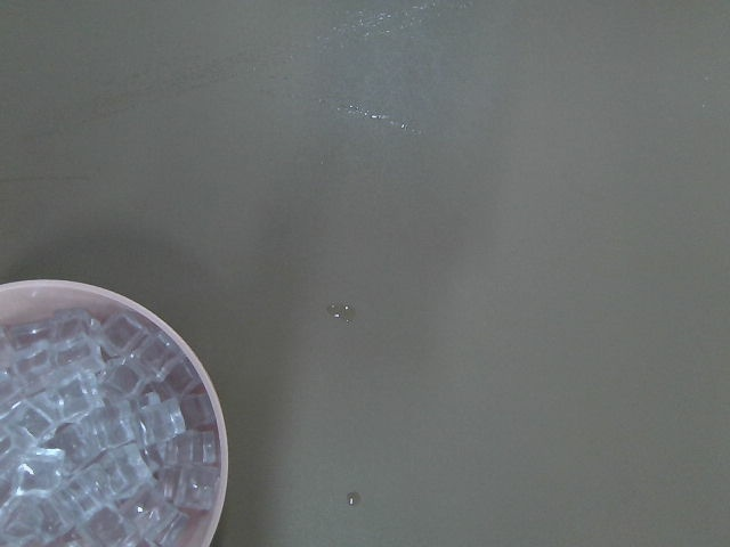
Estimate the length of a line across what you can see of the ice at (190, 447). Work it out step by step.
Physical size ≈ 1.9 cm
Endpoints: (190, 432), (190, 463)
Size in pixels = 463 - 432 = 31 px
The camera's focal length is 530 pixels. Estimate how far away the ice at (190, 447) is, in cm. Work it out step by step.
Distance from the camera = focal length · physical size / size in pixels = 530 · 1.9 / 31 = 32.5 cm
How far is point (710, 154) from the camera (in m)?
0.430
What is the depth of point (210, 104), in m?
0.402
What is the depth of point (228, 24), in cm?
41.0
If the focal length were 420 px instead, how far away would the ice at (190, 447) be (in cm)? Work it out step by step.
Distance from the camera = focal length · physical size / size in pixels = 420 · 1.9 / 31 = 25.7 cm
